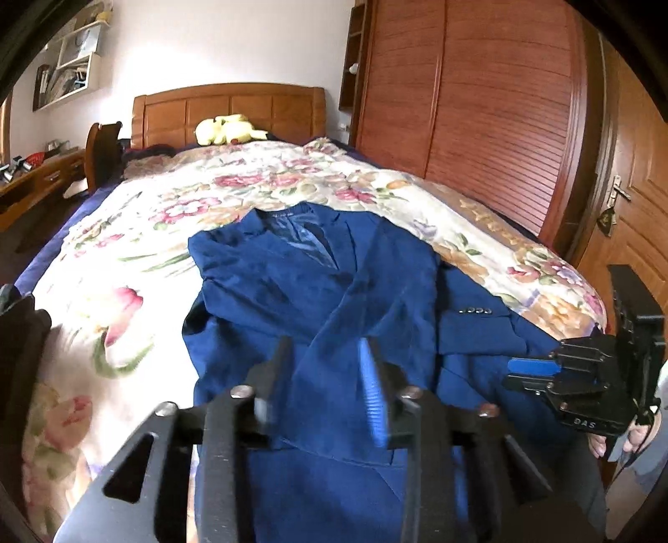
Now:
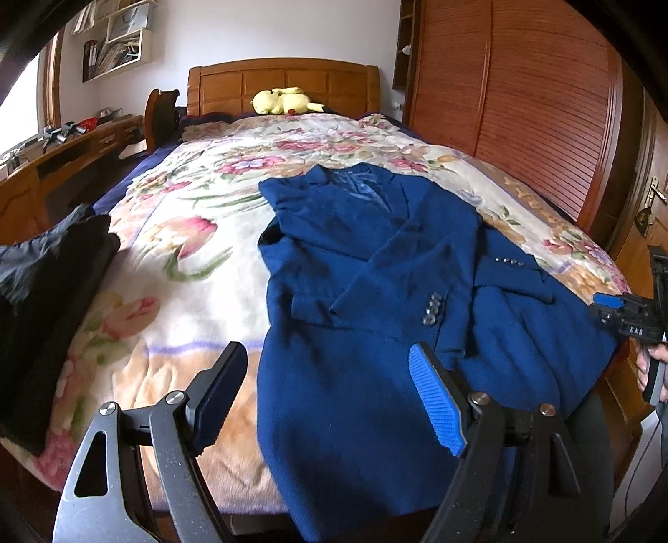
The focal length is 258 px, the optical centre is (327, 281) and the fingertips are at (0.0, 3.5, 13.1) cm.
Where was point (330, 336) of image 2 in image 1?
[269, 460]
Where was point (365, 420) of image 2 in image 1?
out of view
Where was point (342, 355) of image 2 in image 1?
[283, 486]
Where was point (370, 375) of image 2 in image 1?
[317, 507]
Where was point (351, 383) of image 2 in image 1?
[296, 521]
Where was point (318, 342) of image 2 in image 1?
[255, 471]
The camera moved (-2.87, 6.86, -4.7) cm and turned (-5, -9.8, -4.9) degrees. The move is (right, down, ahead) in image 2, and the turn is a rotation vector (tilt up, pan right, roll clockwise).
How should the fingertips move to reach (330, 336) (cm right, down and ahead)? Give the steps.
Match in image 1: (269, 460)
Lens distortion: too large to triangulate
Estimated depth ≈ 20.8 cm
Right of the camera = (x − centre x) × depth ÷ focal length = (330 − 327) × 20.8 ÷ 258 = 0.2 cm
Down from the camera = (y − centre y) × depth ÷ focal length = (336 − 281) × 20.8 ÷ 258 = 4.4 cm
Offset = (right, down, depth) − fingertips = (0.2, 4.4, 20.8) − (0.0, 3.5, 13.1) = (0.2, 0.9, 7.7) cm
Would closing now pinch that exact spot? no
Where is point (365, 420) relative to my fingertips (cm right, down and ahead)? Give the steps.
Match in image 1: out of view, so can't triangulate
Estimated depth ≈ 14.5 cm
Right of the camera ≈ 2.4 cm
Down from the camera ≈ 8.8 cm
Offset = (right, down, depth) − fingertips = (2.4, 8.8, 14.5) − (0.0, 3.5, 13.1) = (2.4, 5.3, 1.4) cm
Would closing now pinch that exact spot? no
